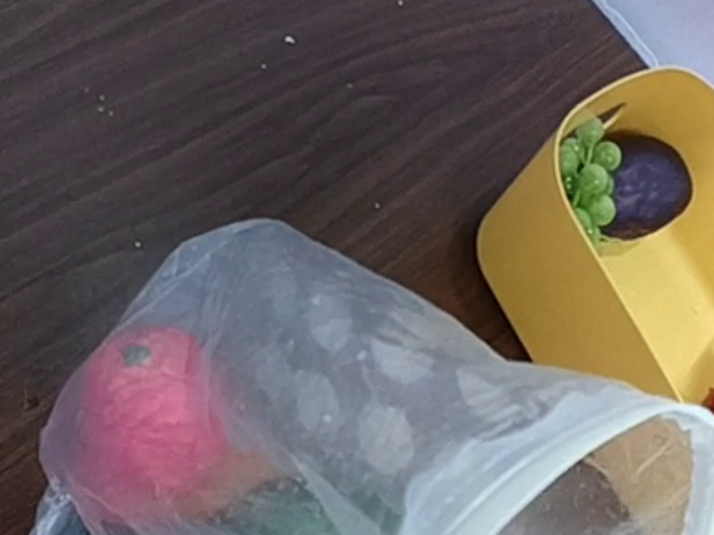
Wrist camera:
What's the distance from my viewpoint to the point at 459,125? Report lengths in cm. Number only.
43
which is nearer, the point at 453,251 or the point at 81,256
point at 81,256
What is the depth value of the point at 15,320? Report lengths in cm. Number only.
29
Is the point at 583,346 more distant from the camera than 70 cm?
no
50 cm: is the point at 652,210 farther than that from the camera?
no
depth from camera for the point at 563,247
Report lengths in cm. Number only.
30
